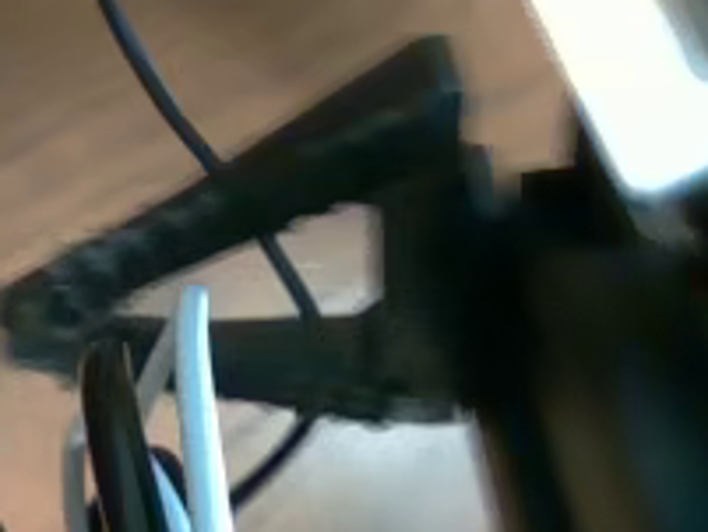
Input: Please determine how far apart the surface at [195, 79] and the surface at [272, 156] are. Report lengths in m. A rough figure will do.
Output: 0.17
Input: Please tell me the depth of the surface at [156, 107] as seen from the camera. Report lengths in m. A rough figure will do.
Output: 0.32
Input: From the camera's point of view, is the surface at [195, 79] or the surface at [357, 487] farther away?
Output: surface at [357, 487]
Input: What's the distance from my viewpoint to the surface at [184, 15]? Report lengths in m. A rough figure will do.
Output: 0.33
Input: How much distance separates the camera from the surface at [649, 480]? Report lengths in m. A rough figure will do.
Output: 0.11
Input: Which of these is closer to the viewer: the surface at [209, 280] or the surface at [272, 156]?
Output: surface at [272, 156]
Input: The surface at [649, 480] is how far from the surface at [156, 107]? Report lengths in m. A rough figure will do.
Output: 0.23
